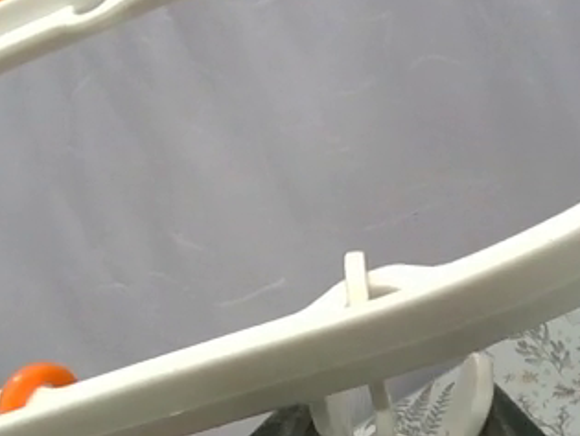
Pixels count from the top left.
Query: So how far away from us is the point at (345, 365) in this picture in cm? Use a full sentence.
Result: Seen from the camera, the point at (345, 365) lies at a depth of 9.1 centimetres.
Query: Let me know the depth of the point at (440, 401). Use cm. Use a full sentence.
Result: The point at (440, 401) is at a depth of 58.5 centimetres.
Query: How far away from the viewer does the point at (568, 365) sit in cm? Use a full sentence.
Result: The camera sees the point at (568, 365) at a depth of 54.8 centimetres.
